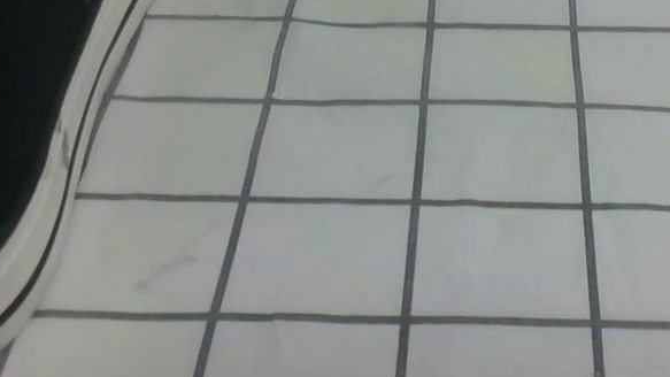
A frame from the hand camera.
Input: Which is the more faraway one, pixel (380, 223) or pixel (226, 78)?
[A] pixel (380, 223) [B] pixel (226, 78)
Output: B
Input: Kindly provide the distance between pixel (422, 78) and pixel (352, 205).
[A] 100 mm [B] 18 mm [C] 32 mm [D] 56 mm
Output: D
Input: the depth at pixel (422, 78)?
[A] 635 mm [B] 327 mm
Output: B
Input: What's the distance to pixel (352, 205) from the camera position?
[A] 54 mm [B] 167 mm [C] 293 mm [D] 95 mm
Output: C
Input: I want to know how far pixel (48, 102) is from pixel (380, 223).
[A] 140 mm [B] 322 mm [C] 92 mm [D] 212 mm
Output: C
